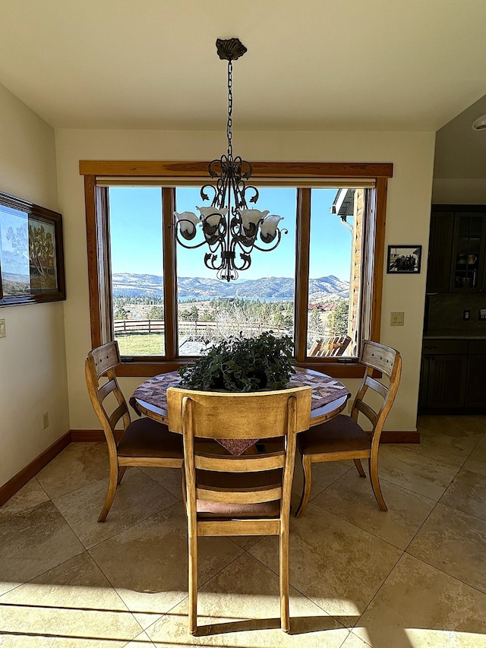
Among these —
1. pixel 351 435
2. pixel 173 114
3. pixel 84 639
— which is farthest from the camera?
pixel 173 114

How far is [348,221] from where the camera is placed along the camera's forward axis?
319 cm

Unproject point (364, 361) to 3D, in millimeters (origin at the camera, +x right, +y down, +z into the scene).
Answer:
(866, 266, 2539)

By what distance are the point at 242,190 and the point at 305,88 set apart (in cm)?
86

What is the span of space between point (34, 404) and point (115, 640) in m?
1.75

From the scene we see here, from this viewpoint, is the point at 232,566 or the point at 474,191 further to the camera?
the point at 474,191

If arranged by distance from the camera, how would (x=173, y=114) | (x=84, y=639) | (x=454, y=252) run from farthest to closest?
1. (x=454, y=252)
2. (x=173, y=114)
3. (x=84, y=639)

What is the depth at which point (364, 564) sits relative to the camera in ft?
5.96

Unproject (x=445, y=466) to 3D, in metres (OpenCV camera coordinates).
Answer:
(1.59, 1.12, 2.79)

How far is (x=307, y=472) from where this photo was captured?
6.91ft

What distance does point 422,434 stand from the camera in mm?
3371

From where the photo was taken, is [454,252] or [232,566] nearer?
[232,566]

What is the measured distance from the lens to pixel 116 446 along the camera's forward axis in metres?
2.08

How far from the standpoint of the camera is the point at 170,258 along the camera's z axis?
10.3 feet

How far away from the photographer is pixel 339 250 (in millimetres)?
3209

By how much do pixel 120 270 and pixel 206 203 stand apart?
975 millimetres

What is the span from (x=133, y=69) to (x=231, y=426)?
2.10 metres

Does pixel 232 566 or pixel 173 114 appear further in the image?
pixel 173 114

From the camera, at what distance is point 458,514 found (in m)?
2.21

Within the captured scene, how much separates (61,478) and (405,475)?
99.8 inches

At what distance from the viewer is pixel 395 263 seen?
3.05 meters

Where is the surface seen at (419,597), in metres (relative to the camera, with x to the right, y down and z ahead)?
(0.81, 1.25, 1.63)

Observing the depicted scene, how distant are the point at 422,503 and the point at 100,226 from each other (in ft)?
10.6
